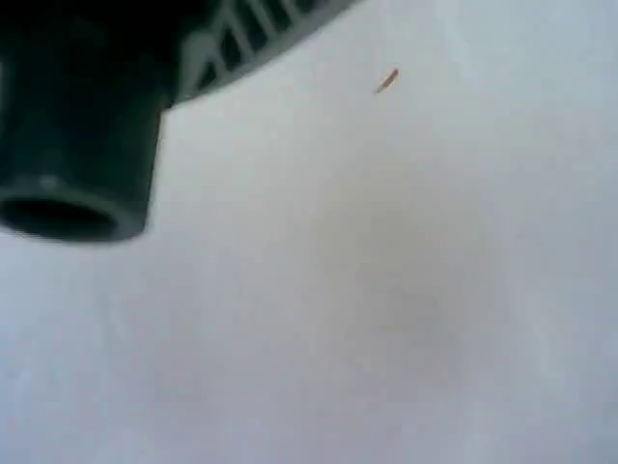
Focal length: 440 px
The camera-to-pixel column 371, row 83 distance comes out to 17.6 cm.
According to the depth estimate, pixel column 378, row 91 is 17.6 cm from the camera.
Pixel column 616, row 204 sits 16.8 cm from the camera.
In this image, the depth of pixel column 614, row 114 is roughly 16.2 cm.
